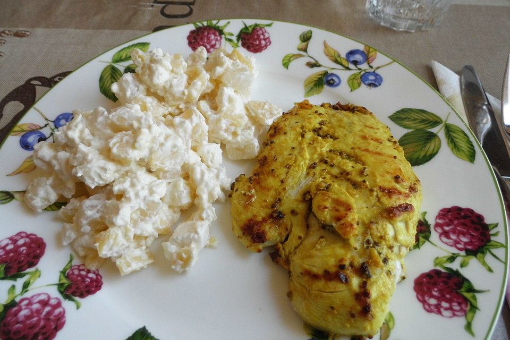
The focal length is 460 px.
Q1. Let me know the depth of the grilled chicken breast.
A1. Around 0.229 metres

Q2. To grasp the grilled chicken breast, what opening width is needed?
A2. Around 0.099 metres

